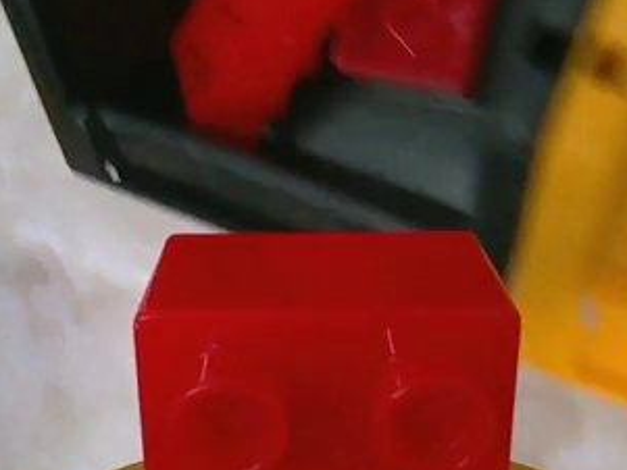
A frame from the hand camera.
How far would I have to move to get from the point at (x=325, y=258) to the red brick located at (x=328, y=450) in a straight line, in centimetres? 1.7 centimetres
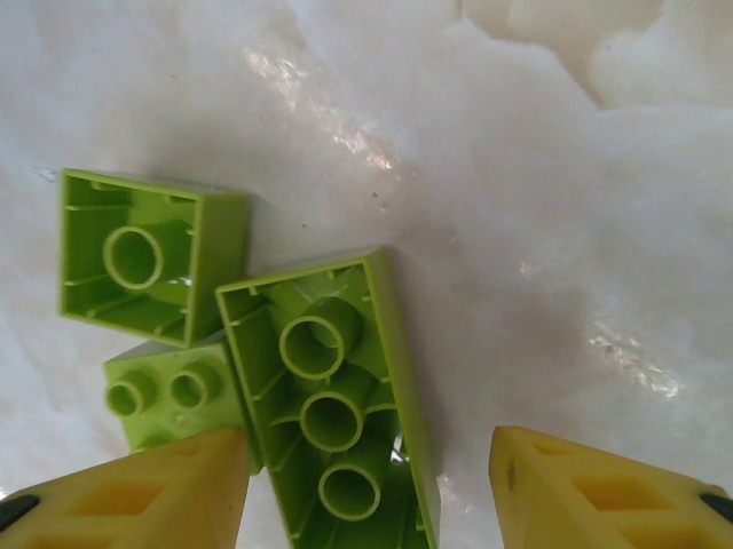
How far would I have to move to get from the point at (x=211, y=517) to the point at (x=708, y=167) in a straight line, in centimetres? 11.3 centimetres
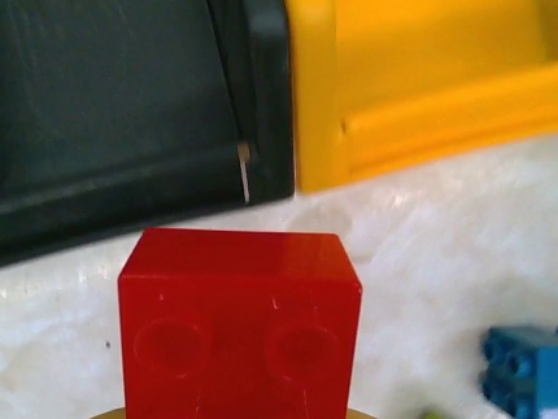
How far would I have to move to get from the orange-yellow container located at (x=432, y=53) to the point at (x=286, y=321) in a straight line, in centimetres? 16.2 centimetres
